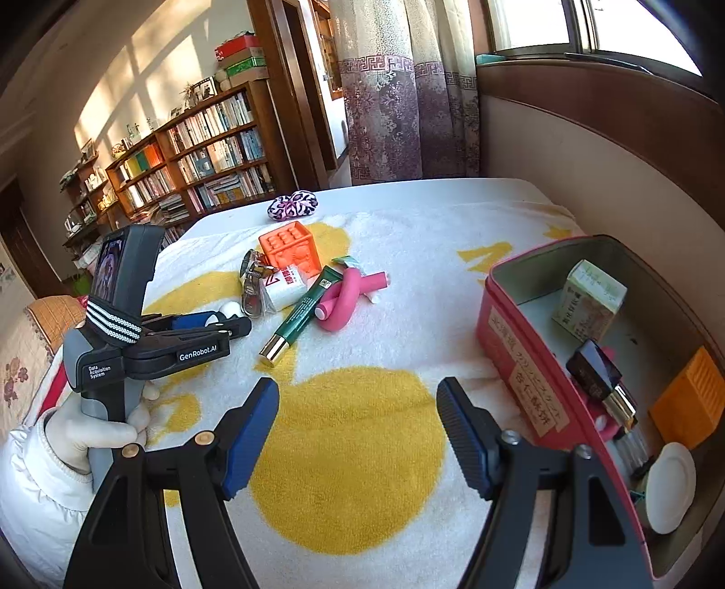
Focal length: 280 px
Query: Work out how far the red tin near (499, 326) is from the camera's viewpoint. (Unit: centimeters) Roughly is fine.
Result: 17
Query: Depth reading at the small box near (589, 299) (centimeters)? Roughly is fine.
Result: 16
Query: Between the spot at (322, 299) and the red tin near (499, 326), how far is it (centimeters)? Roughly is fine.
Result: 16
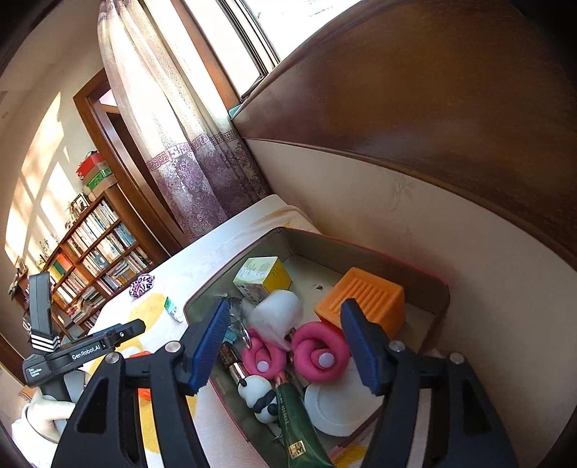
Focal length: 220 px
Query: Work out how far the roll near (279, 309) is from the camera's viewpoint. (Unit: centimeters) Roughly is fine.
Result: 20
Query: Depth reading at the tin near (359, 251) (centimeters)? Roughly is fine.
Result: 21
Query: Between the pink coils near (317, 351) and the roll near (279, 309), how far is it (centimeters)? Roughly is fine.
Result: 6
